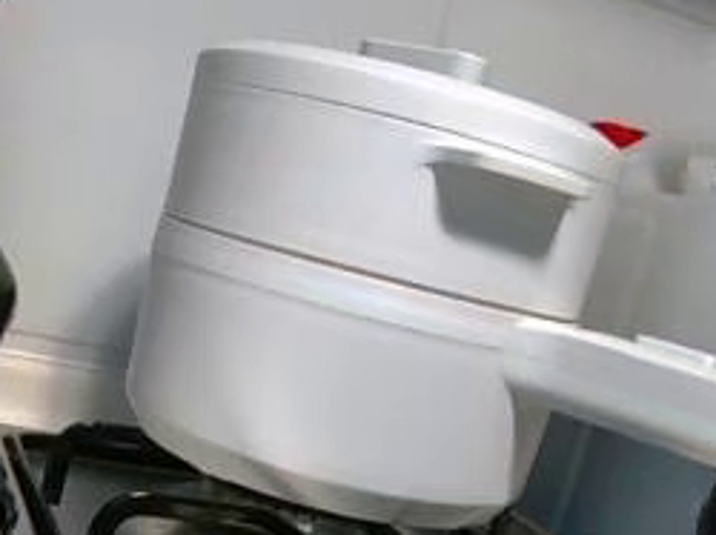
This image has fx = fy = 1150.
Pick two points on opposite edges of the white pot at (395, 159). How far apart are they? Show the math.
Physical span: about 17.8 cm
Endpoints: (189, 108), (609, 212)
Span in pixels = sqrt((609 - 189)^2 + (212 - 108)^2) = 433 px
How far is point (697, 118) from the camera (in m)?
0.79
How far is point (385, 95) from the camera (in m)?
0.43
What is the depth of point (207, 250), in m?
0.46
